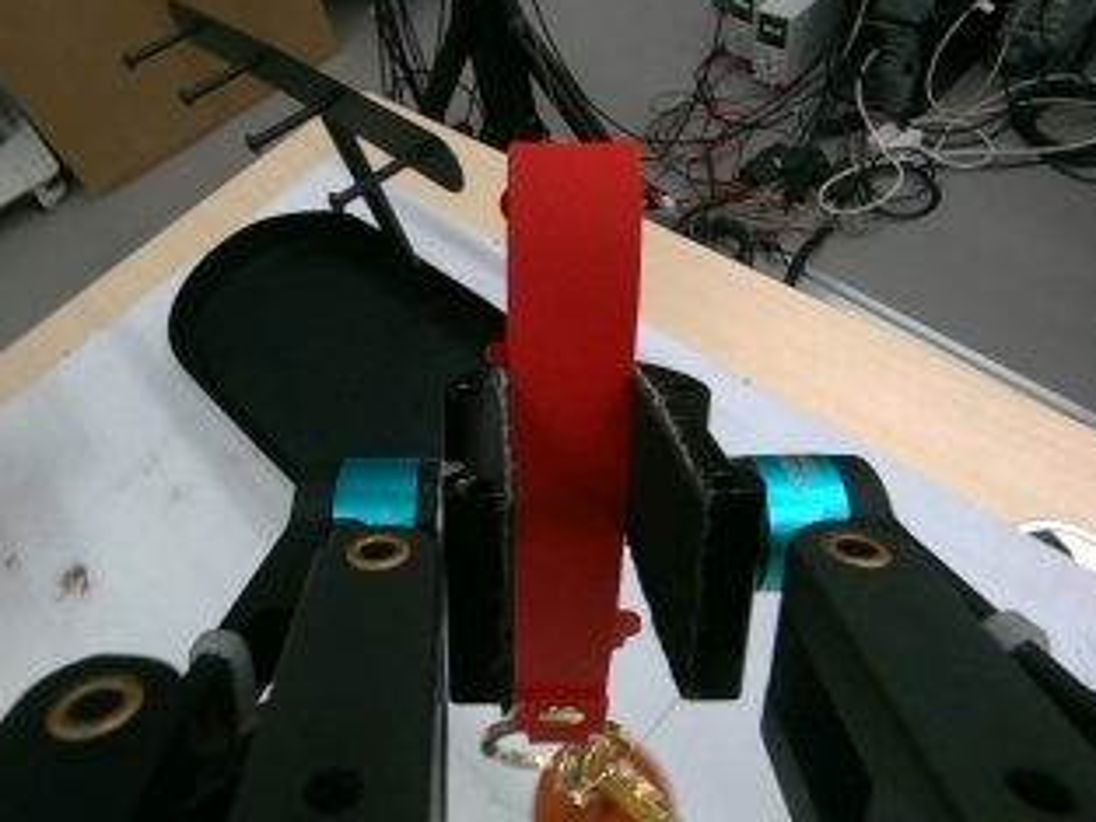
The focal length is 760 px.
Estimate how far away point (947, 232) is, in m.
1.24
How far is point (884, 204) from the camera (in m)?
1.29
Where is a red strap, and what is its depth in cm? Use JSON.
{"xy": [565, 386], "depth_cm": 9.9}
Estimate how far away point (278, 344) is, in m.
0.51
